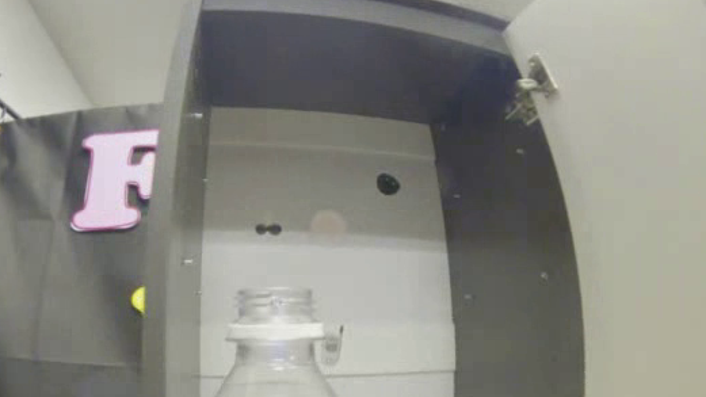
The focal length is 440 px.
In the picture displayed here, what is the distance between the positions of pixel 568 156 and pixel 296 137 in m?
0.421

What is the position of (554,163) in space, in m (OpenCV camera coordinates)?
(0.221, -0.057, 0.441)

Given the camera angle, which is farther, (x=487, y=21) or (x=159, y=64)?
(x=159, y=64)

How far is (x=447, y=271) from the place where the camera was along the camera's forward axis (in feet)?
2.119

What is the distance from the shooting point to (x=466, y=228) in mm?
615

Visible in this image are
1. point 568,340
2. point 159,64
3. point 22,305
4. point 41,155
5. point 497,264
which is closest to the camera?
point 568,340

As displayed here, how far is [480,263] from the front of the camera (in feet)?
1.863

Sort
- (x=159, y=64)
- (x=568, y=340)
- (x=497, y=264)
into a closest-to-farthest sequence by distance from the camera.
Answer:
1. (x=568, y=340)
2. (x=497, y=264)
3. (x=159, y=64)

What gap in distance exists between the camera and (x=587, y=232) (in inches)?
14.88

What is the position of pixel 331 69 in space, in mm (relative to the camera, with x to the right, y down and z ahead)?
(-22, -209, 592)

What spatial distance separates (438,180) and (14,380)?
934mm

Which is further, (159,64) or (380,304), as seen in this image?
(159,64)

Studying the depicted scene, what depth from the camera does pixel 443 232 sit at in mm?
678

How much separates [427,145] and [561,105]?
13.58 inches

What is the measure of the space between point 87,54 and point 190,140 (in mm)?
3395

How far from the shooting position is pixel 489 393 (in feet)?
1.574

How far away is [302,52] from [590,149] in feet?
1.191

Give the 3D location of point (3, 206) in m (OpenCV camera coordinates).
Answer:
(-0.893, -0.043, 0.869)

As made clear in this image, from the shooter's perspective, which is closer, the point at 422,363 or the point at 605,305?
the point at 605,305

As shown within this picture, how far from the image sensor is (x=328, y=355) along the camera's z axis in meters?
0.531

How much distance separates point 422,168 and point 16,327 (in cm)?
89.4

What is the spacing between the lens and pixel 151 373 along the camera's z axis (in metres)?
0.224

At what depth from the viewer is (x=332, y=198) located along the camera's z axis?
65.4 centimetres
